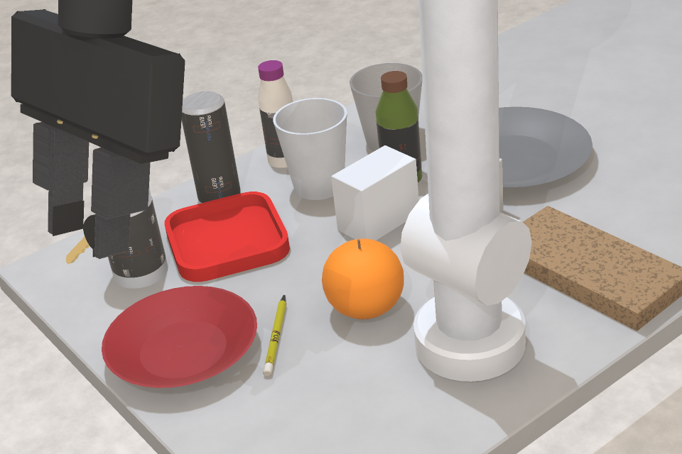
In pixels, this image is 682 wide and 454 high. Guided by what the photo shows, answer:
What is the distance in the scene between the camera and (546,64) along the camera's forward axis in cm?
156.2

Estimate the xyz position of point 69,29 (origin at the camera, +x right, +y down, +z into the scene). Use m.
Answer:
(-0.155, -0.113, 0.636)

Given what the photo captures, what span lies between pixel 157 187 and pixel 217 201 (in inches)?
71.72

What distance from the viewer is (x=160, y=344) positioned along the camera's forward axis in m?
1.134

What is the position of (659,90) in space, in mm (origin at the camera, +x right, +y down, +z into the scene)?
(421, -181, 1470)

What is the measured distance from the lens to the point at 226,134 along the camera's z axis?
51.15 inches

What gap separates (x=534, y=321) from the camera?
3.645 ft

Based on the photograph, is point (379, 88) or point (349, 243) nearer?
point (349, 243)

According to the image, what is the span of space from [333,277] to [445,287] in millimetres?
134

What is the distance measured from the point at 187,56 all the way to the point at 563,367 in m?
2.923

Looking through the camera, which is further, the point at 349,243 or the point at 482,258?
the point at 349,243

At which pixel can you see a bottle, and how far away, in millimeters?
[271,104], 1353 millimeters

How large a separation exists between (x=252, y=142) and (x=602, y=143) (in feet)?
6.491

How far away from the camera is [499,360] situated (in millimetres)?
1036

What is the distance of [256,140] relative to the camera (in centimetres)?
326.8

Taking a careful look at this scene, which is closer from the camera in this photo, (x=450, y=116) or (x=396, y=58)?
(x=450, y=116)

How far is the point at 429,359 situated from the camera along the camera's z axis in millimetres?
1053

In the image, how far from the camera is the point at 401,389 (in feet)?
3.443

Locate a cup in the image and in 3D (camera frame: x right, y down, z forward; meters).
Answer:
(312, 148), at (-0.032, -0.090, 1.282)
